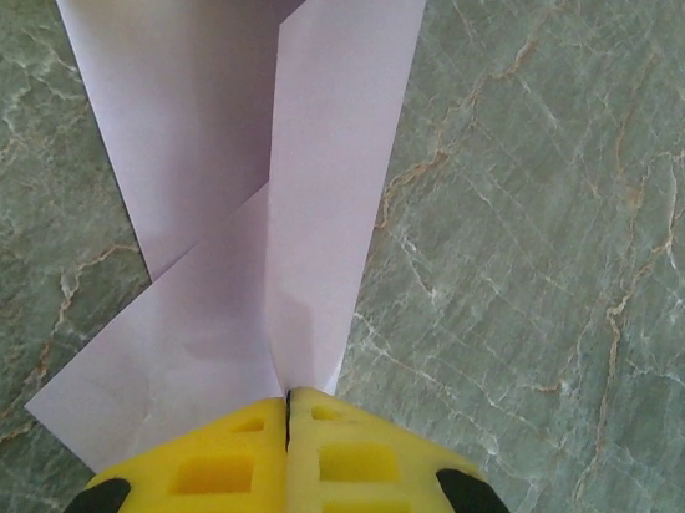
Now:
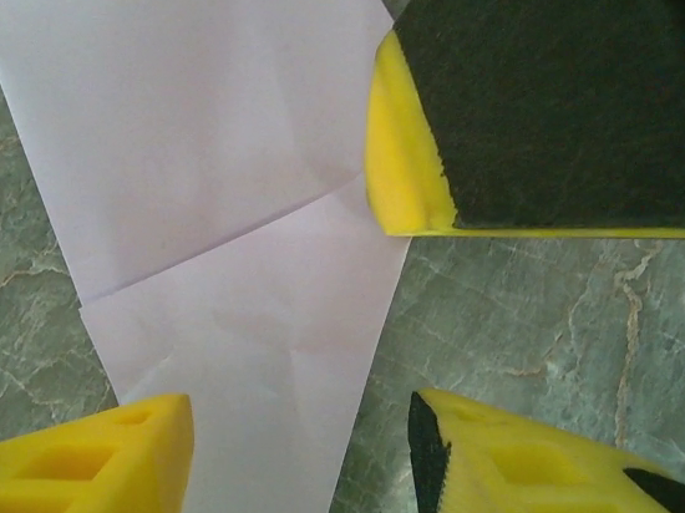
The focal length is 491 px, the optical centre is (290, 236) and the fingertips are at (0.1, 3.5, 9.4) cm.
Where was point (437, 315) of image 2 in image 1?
[494, 333]
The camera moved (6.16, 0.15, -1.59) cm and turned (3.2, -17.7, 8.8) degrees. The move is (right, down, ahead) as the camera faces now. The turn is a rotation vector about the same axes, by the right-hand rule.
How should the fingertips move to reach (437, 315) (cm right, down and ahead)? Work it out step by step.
Match in image 1: (494, 333)
Lens distortion: small
With the camera's turn undone = (494, 333) rotated by (-3.2, 17.7, -8.8) degrees = (729, 333)
Shift in x = 729 - 437 = 292 px
Pixels from centre = 729 - 290 = 439 px
Depth = (focal length * move right - pixels from centre * move ahead) / shift = (491 * 6.16 - 439 * (-1.59)) / 292 = (3024.56 - (-698.01)) / 292 = 3722.57 / 292 = 12.7 cm
Right of the camera = (x - centre x) * depth / focal length = (437 - 290) * 12.7 / 491 = 3.8 cm
Down from the camera = (y - centre y) * depth / focal length = (315 - 236) * 12.7 / 491 = 2.0 cm
Offset = (right, down, depth) - fingertips = (3.8, 2.0, 12.7) - (0.1, 3.5, 9.4) = (3.7, -1.5, 3.3) cm
Is that point where the fingertips would close? no
